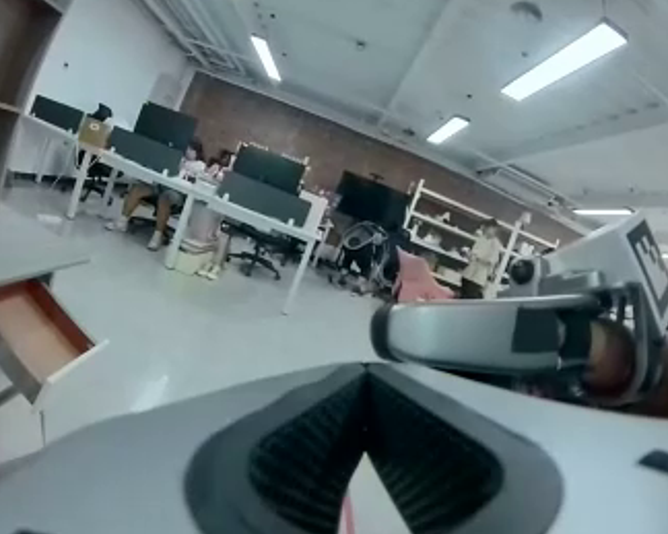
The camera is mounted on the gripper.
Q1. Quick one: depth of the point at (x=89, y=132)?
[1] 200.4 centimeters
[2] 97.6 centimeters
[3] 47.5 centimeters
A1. [1] 200.4 centimeters

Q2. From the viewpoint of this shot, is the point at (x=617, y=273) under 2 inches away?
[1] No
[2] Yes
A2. [1] No

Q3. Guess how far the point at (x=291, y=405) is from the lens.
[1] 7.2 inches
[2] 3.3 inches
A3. [2] 3.3 inches

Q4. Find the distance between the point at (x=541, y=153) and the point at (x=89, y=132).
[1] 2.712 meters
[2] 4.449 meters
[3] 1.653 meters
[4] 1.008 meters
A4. [2] 4.449 meters

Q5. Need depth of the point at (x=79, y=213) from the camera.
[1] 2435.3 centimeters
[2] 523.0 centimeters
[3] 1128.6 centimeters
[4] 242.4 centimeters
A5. [4] 242.4 centimeters

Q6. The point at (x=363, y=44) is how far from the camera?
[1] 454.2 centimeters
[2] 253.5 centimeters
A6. [2] 253.5 centimeters

